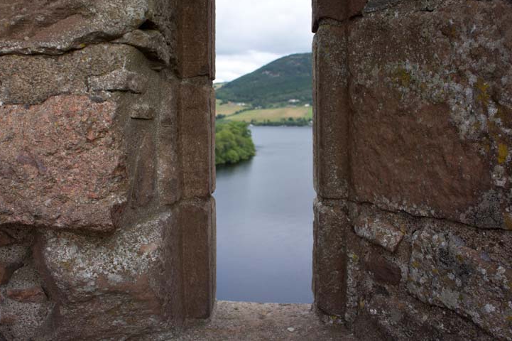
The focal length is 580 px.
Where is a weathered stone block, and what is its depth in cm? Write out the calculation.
Position in the image: (330, 113)
Edges: (330, 25), (331, 198)
Apparent size = √((331 − 330)² + (198 − 25)²) = 173 px
Physical size ≈ 43.0 cm
Depth = focal length × physical size / apparent size = 580 × 43.0 / 173 = 144.2 cm
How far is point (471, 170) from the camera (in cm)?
137.8
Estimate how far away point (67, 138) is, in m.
1.391
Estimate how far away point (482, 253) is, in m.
1.376
